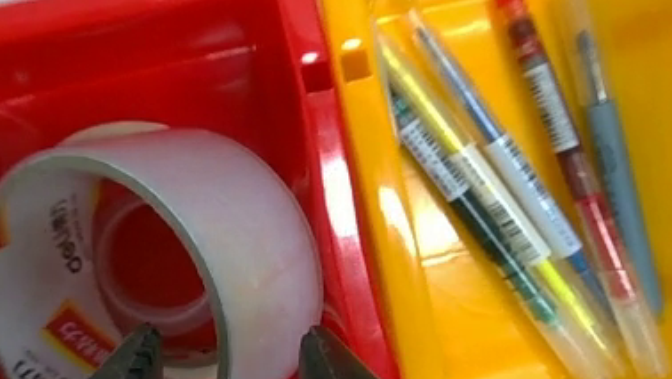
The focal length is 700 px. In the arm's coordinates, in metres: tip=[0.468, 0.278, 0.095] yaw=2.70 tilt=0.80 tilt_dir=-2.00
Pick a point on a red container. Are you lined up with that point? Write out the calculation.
Red container: at (214, 45)
Going straight down, the gripper lands at: (230, 341)
Offset right in the image ≈ -0.007 m
Offset up in the image ≈ 0.080 m
Image right, in the arm's axes = (cos(yaw), sin(yaw)) = (cos(2.70), sin(2.70)) = (-0.904, 0.427)
Image up, in the arm's axes = (-sin(yaw), cos(yaw)) = (-0.427, -0.904)
Move = offset right · image right + offset up · image up = -0.007 · (-0.904, 0.427) + 0.080 · (-0.427, -0.904) = (-0.028, -0.075) m
Goal = tip + move = (0.468, 0.278) + (-0.028, -0.075) = (0.440, 0.203) m
Length of the move = √((-0.028)² + (-0.075)²) = 0.080 m
Lined up (within 0.02 m)? 0.080 ≥ 0.02, so no
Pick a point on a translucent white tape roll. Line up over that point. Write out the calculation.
Translucent white tape roll: at (233, 214)
Going straight down, the gripper lands at: (230, 341)
Offset right in the image ≈ 0.001 m
Offset up in the image ≈ 0.027 m
Image right, in the arm's axes = (cos(yaw), sin(yaw)) = (cos(2.70), sin(2.70)) = (-0.904, 0.427)
Image up, in the arm's axes = (-sin(yaw), cos(yaw)) = (-0.427, -0.904)
Move = offset right · image right + offset up · image up = 0.001 · (-0.904, 0.427) + 0.027 · (-0.427, -0.904) = (-0.012, -0.024) m
Goal = tip + move = (0.468, 0.278) + (-0.012, -0.024) = (0.456, 0.254) m
Length of the move = √((-0.012)² + (-0.024)²) = 0.027 m
Lined up before moving (within 0.02 m)? 0.027 ≥ 0.02, so no
